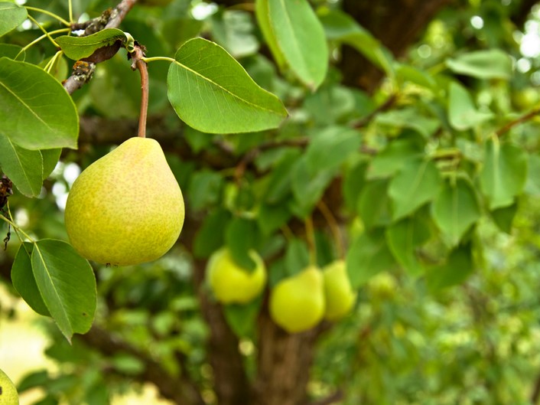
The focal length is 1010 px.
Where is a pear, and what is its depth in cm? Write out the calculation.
Pixel: (125, 206)
Edges: (93, 259), (161, 148)
Span in pixels = sqrt((161 - 93)**2 + (259 - 148)**2) = 130 px
Real span ~ 7.8 cm
Distance from the camera = focal length * real span / span in pixels = 1010 * 7.8 / 130 = 60.6 cm
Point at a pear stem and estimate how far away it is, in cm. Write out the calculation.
Pixel: (143, 86)
Edges: (138, 45), (144, 137)
Span in pixels = sqrt((144 - 138)**2 + (137 - 45)**2) = 92 px
Real span ~ 5.5 cm
Distance from the camera = focal length * real span / span in pixels = 1010 * 5.5 / 92 = 60.4 cm
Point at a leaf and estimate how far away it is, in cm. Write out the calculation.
Pixel: (218, 92)
Edges: (172, 63), (274, 127)
Span in pixels = sqrt((274 - 172)**2 + (127 - 63)**2) = 120 px
Real span ~ 7.6 cm
Distance from the camera = focal length * real span / span in pixels = 1010 * 7.6 / 120 = 64.0 cm
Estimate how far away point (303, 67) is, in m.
0.837
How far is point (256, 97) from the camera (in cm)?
63.6
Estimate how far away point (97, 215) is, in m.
0.595
